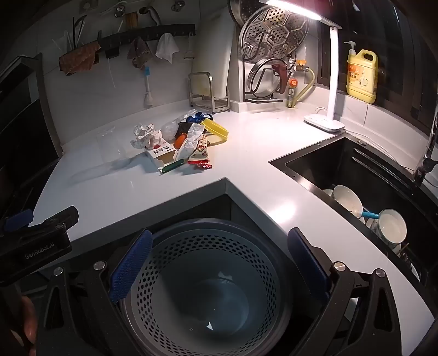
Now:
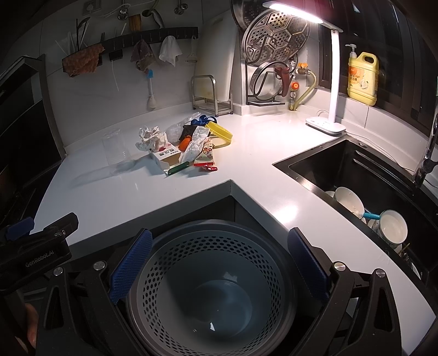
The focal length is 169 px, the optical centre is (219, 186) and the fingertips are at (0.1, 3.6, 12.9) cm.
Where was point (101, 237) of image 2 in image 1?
[99, 234]
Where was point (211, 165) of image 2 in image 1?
[206, 163]
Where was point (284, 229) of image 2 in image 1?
[280, 229]
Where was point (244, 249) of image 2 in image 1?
[239, 249]
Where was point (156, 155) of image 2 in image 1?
[151, 153]
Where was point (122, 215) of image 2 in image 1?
[119, 212]
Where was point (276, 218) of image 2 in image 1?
[272, 217]
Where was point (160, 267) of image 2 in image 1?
[155, 266]
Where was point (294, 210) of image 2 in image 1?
[291, 209]
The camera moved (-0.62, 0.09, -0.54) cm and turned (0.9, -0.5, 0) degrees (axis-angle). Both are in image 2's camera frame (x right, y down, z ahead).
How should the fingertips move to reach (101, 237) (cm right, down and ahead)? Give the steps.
Match in image 1: (99, 234)
Lens distortion: too large to triangulate
Depth: about 21.2 cm
Right of the camera: about -19.0 cm
Down from the camera: about 8.1 cm
From the fingertips = (right, down, depth) - fingertips = (-19.0, 8.1, 21.2) - (0.1, 3.6, 12.9) = (-19.1, 4.5, 8.3) cm
Is that point where the fingertips would close? no
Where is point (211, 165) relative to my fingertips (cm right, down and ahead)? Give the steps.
Match in image 1: (206, 163)
Lens distortion: small
Corrected for the turn = (206, 163) rotated by (-0.9, 0.5, 0) degrees = (208, 166)
Parallax in x = 208 - 211 = -3 px, too small to triangulate
Depth: about 30.9 cm
Right of the camera = (x - centre x) * depth / focal length = (211 - 219) * 30.9 / 169 = -1.5 cm
Down from the camera = (y - centre y) * depth / focal length = (165 - 186) * 30.9 / 169 = -3.8 cm
From the fingertips = (right, down, depth) - fingertips = (-1.5, -3.8, 30.9) - (0.1, 3.6, 12.9) = (-1.6, -7.4, 18.0) cm
Is that point where the fingertips would close? no
